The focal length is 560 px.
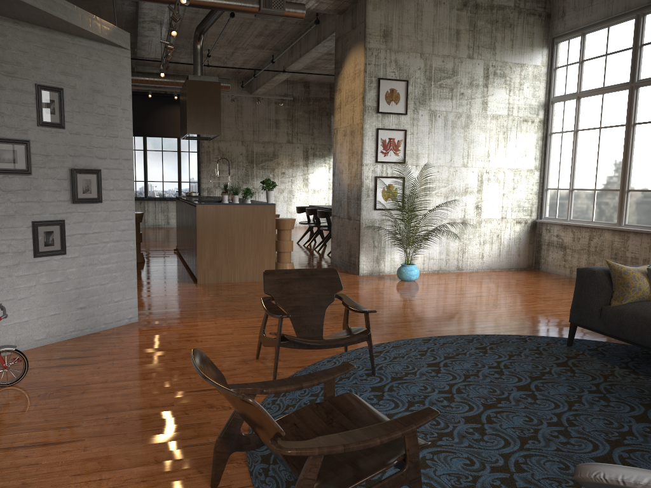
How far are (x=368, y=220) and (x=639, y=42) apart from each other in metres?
5.02

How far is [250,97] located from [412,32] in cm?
1119

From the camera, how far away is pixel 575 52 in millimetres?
9991

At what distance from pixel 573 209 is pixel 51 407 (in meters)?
9.12

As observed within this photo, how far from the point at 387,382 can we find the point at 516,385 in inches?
40.8

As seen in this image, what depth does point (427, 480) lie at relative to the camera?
3.04 meters

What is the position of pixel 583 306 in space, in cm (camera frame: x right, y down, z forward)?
(248, 43, 541)

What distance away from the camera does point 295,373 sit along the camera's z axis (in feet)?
15.5

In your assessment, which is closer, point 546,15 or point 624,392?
point 624,392

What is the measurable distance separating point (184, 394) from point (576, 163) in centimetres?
848

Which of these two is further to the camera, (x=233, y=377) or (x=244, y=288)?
(x=244, y=288)

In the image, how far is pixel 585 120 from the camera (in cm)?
982

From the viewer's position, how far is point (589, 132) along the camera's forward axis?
9.74m

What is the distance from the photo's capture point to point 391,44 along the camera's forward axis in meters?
9.51

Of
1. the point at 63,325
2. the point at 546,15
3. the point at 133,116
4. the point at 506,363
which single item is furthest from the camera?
the point at 133,116

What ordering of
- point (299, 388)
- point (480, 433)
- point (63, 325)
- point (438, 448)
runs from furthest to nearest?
point (63, 325) > point (480, 433) > point (438, 448) > point (299, 388)

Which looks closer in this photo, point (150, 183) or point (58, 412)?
point (58, 412)

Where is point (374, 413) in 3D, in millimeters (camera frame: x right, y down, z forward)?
(259, 806, 3004)

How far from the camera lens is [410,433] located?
247 centimetres

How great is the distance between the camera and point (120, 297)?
6.14 meters

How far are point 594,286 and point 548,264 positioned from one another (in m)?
5.62

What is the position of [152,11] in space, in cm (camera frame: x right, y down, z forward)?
(-317, -460, 1034)

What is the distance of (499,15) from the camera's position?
10096mm
